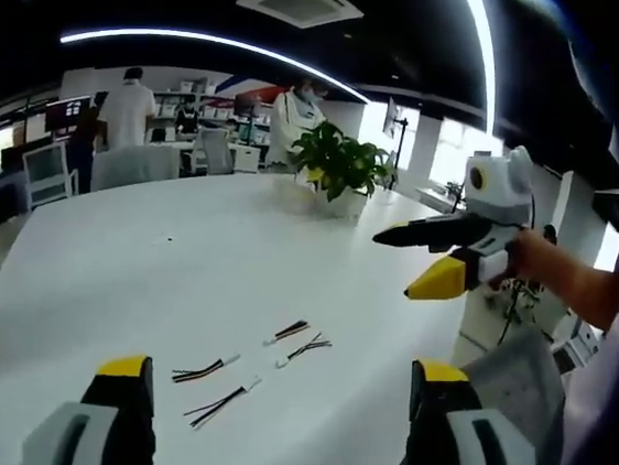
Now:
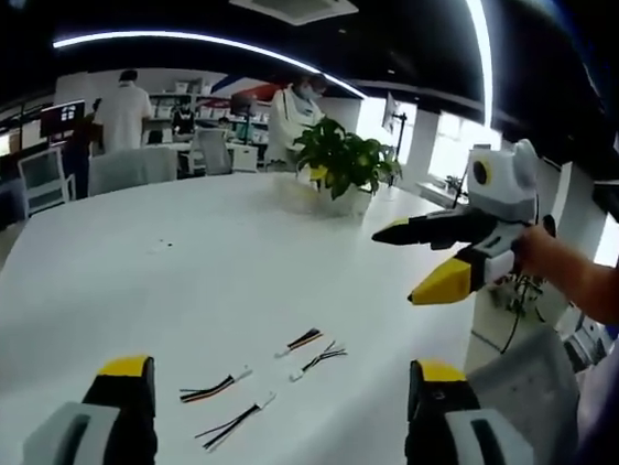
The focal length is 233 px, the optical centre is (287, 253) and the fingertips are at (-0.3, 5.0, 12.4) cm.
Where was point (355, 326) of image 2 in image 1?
[345, 321]
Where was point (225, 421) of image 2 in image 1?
[212, 401]
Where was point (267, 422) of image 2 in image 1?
[252, 405]
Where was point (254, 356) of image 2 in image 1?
[243, 343]
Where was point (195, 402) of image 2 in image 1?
[186, 382]
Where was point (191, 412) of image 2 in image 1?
[181, 391]
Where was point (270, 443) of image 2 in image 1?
[253, 424]
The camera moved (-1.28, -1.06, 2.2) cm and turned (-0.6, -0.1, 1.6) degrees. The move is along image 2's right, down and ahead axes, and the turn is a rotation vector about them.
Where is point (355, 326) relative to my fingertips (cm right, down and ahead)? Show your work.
In image 1: (345, 321)
Lens distortion: too large to triangulate
Depth ≈ 34.6 cm
Right of the camera ≈ 10.8 cm
Down from the camera ≈ 11.6 cm
From the fingertips = (right, down, depth) - fingertips = (10.8, 11.6, 34.6) - (-0.3, 5.0, 12.4) = (11.1, 6.6, 22.2) cm
Between the fingers? no
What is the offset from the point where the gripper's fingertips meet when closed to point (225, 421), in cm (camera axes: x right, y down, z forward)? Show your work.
In image 1: (212, 401)
Lens distortion: too large to triangulate
Depth ≈ 18.8 cm
Right of the camera ≈ -6.4 cm
Down from the camera ≈ 17.3 cm
From the fingertips = (right, down, depth) - fingertips = (-6.4, 17.3, 18.8) - (-0.3, 5.0, 12.4) = (-6.1, 12.3, 6.4) cm
Between the fingers? no
